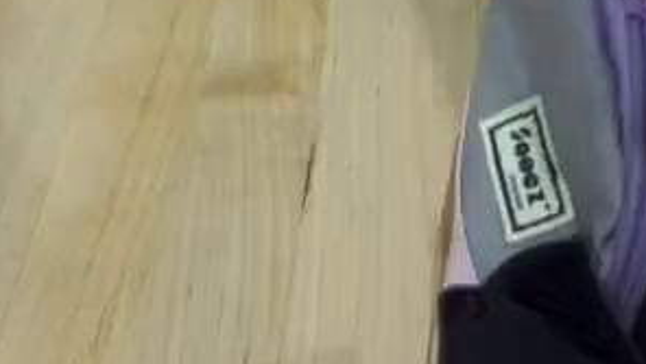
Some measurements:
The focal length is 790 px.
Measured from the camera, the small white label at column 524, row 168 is 21.3 centimetres away.
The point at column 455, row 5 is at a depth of 32.5 centimetres.
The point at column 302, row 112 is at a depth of 30.4 centimetres.
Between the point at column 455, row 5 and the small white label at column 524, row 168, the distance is 13.2 centimetres.
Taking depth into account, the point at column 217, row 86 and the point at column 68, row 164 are 6.1 centimetres apart.
